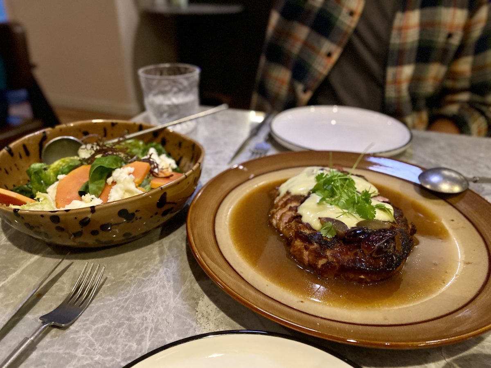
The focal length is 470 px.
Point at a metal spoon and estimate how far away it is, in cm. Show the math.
Pixel: (74, 143)
Edge pixels: (41, 153), (228, 106)
Apparent span = √((228 − 41)² + (153 − 106)²) = 193 px
Real span ≈ 18.9 cm
Depth = focal length × real span ÷ apparent span = 470 × 18.9 ÷ 193 = 46.0 cm
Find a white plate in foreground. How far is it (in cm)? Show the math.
Pixel: (339, 130)
Edge pixels: (271, 124), (411, 136)
Apparent span = √((411 − 271)² + (136 − 124)²) = 141 px
Real span ≈ 18.3 cm
Depth = focal length × real span ÷ apparent span = 470 × 18.3 ÷ 141 = 61.0 cm
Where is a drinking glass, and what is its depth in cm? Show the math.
Pixel: (171, 93)
Edge pixels: (160, 63), (185, 133)
Apparent span = √((185 − 160)² + (133 − 63)²) = 74 px
Real span ≈ 9.6 cm
Depth = focal length × real span ÷ apparent span = 470 × 9.6 ÷ 74 = 61.0 cm
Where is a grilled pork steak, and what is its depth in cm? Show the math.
Pixel: (344, 246)
Edge pixels: (270, 223), (406, 258)
Apparent span = √((406 − 270)² + (258 − 223)²) = 140 px
Real span ≈ 11.1 cm
Depth = focal length × real span ÷ apparent span = 470 × 11.1 ÷ 140 = 37.3 cm
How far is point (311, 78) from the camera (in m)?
0.79
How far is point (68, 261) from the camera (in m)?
0.39
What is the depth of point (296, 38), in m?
0.80
